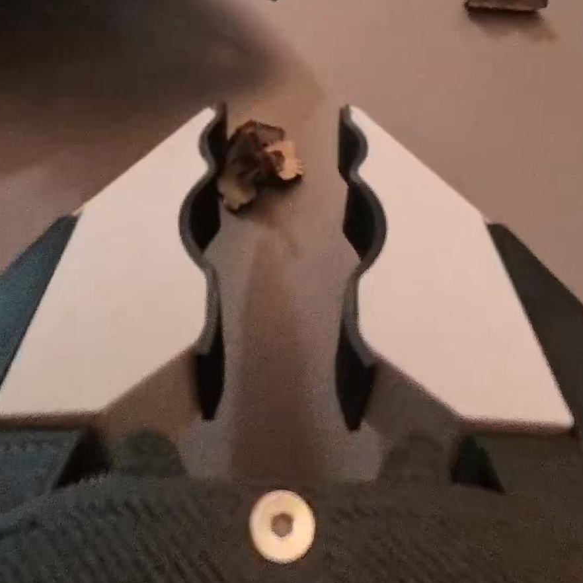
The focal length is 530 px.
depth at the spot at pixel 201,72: 184 mm
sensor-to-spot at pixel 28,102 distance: 180 mm
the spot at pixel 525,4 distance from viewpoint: 188 mm
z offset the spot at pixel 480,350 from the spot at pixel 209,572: 21 mm
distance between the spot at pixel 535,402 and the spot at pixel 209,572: 42 mm
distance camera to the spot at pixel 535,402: 70 mm
